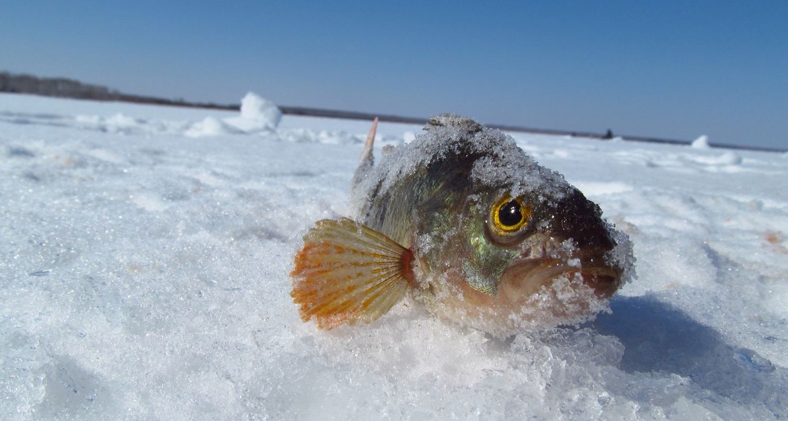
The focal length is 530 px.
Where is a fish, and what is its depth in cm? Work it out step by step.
Pixel: (460, 239)
Edge pixels: (304, 237), (630, 241)
Span in the image = √((630 - 304)² + (241 - 237)²) = 326 px
True span ≈ 8.4 cm
Distance = focal length × true span / span in the image = 530 × 8.4 / 326 = 13.7 cm
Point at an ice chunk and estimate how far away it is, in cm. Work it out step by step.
Pixel: (256, 115)
Edge pixels: (224, 119), (280, 111)
Span in the image = √((280 - 224)² + (119 - 111)²) = 57 px
True span ≈ 10.7 cm
Distance = focal length × true span / span in the image = 530 × 10.7 / 57 = 99.5 cm
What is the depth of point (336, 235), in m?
0.142
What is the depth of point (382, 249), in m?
0.139
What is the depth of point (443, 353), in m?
0.133
